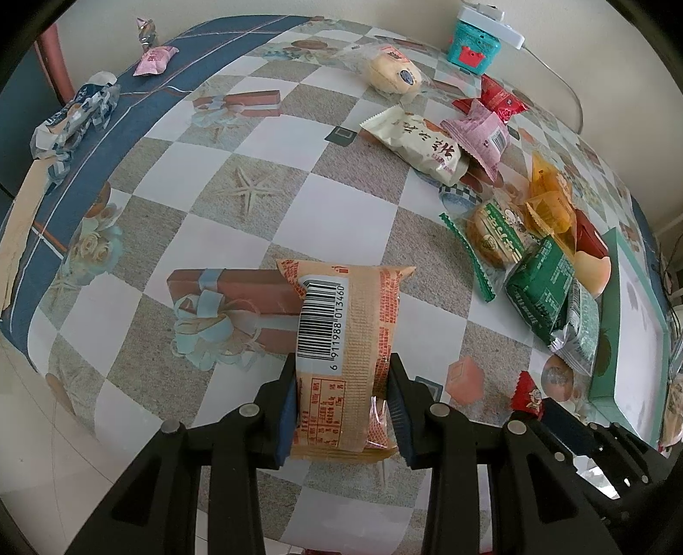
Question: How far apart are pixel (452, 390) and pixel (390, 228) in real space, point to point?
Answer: 0.110 m.

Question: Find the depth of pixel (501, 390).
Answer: 0.142 m.

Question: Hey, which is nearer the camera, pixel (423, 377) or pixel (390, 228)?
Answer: Pixel (423, 377).

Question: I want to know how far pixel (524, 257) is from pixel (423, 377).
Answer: 0.118 m.

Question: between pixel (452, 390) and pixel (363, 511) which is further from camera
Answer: Pixel (452, 390).

